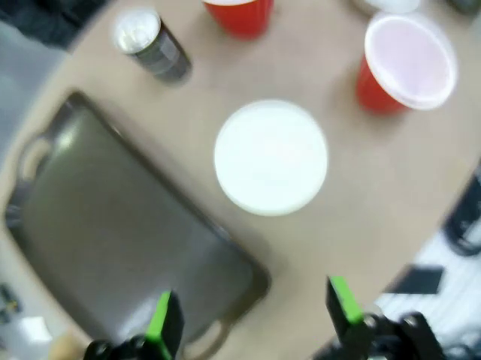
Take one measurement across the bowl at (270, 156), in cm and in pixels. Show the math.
Actual span ≈ 10.7 cm
Edges: (213, 157), (328, 157)
Span in pixels = 328 - 213 = 115 px
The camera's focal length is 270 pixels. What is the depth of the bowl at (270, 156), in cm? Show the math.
Distance from the camera = focal length · actual span / span in pixels = 270 · 10.7 / 115 = 25.1 cm
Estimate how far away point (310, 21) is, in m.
0.295
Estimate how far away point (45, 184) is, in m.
0.317
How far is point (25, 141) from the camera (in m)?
0.323
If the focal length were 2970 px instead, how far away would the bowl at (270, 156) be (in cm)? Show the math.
Distance from the camera = focal length · actual span / span in pixels = 2970 · 10.7 / 115 = 276.3 cm
